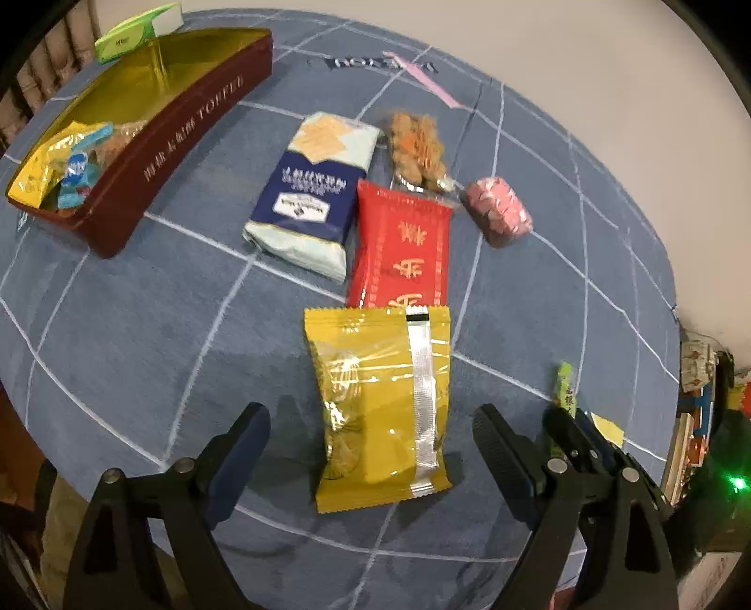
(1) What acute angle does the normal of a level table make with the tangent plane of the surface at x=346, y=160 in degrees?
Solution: 88 degrees.
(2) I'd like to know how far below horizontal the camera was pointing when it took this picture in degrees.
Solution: 68 degrees.
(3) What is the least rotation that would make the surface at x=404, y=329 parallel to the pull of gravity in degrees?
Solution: 84 degrees.
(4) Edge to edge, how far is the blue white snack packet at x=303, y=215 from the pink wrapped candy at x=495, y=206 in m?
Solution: 0.07 metres.
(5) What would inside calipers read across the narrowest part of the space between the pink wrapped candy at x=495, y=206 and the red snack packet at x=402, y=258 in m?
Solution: 0.03 metres.
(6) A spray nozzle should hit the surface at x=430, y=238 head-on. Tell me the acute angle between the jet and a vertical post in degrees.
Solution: 7 degrees.
